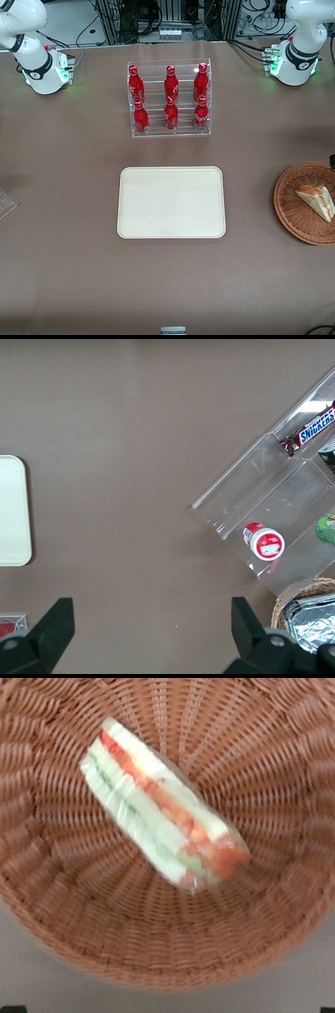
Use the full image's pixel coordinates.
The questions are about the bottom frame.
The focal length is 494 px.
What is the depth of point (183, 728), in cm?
38.0
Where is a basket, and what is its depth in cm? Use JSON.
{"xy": [7, 797], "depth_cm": 37.3}
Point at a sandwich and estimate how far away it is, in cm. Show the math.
Position in the image: (164, 805)
Opposite edges: (129, 837), (185, 782)
Apparent size = sqrt((185 - 129)^2 + (837 - 782)^2) = 78 px
True size ≈ 5.0 cm
Distance = focal length * true size / apparent size = 494 * 5.0 / 78 = 31.7 cm
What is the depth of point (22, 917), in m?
0.377
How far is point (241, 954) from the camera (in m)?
0.397
